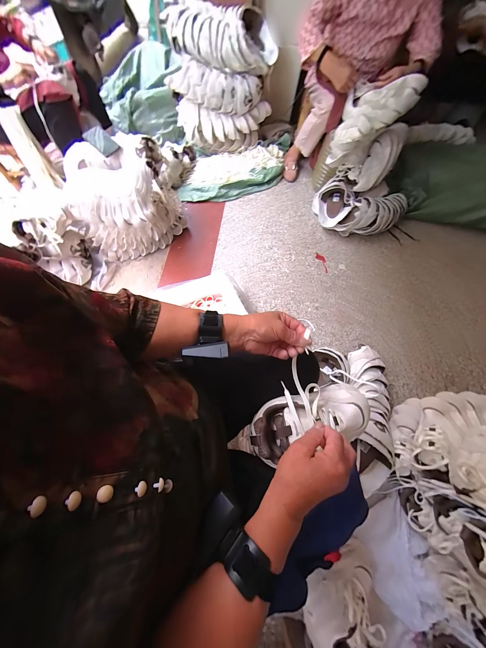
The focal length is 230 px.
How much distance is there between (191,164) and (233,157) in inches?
9.84

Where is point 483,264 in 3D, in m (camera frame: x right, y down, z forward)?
(1.189, -0.296, 1.135)

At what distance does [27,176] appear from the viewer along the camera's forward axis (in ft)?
4.094

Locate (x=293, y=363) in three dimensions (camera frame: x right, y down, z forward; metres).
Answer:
(0.091, 0.071, 0.416)

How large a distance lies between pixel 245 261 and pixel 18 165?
1.326 metres

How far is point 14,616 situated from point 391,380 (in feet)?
3.474

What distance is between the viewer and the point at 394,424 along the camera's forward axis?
73.6 cm

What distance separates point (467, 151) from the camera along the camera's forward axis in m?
1.306

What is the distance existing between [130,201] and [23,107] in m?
0.822

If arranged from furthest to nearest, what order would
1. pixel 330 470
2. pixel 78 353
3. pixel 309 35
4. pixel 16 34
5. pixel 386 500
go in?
pixel 16 34
pixel 309 35
pixel 386 500
pixel 330 470
pixel 78 353

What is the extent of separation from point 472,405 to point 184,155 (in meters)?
1.624

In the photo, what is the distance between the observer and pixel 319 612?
1.721 feet

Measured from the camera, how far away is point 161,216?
99.1 cm

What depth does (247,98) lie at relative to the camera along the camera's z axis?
111.1 centimetres

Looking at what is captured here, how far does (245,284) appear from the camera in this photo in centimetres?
104.8

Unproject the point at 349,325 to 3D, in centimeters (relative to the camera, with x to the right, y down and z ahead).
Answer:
(46.5, 0.9, 99.8)

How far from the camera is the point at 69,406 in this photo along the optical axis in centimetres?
18.0

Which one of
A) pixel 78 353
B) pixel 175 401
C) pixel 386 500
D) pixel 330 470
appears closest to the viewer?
pixel 78 353

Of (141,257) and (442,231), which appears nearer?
(141,257)

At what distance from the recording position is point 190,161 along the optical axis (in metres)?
1.300

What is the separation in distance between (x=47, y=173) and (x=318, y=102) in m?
1.422

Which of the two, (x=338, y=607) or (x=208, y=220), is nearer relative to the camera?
(x=338, y=607)

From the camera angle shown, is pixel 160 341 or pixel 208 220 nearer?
pixel 160 341
